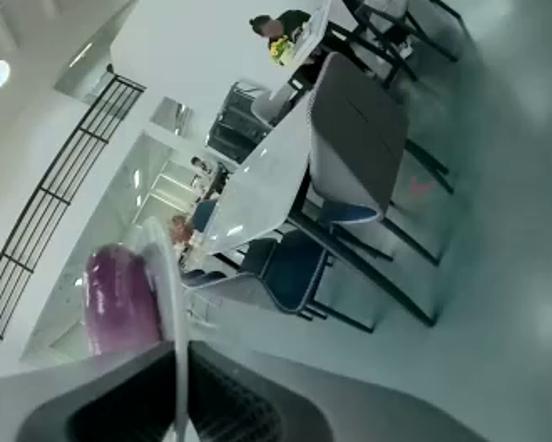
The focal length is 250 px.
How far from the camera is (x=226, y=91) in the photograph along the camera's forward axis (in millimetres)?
4062

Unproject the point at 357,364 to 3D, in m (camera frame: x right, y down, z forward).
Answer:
(0.377, 0.599, 1.051)

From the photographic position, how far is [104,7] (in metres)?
4.188

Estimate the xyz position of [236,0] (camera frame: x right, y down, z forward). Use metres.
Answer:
(-0.279, -2.742, 2.601)

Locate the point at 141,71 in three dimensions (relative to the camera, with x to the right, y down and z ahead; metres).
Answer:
(-2.390, -2.965, 3.969)

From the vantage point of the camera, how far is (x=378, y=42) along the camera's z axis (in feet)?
5.993

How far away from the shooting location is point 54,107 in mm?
3527

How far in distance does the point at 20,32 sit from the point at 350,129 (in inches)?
279.94

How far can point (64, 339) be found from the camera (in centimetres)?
420.2

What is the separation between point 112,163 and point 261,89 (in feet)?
9.707

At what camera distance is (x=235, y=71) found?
11.955ft

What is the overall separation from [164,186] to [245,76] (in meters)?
5.403

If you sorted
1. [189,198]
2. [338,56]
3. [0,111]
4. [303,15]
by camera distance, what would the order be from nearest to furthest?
1. [338,56]
2. [303,15]
3. [0,111]
4. [189,198]

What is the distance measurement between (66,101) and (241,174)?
502.3 centimetres

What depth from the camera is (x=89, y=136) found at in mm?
3854

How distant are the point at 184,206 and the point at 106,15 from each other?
6.146m

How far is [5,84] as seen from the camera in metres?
2.876

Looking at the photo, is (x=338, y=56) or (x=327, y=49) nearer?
(x=338, y=56)

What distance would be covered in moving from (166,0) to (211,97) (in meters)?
1.856

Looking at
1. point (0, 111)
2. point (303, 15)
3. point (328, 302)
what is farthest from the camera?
point (0, 111)

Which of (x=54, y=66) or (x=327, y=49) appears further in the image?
(x=54, y=66)

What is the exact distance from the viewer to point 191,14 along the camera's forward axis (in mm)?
2816

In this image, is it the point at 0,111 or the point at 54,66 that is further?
the point at 54,66
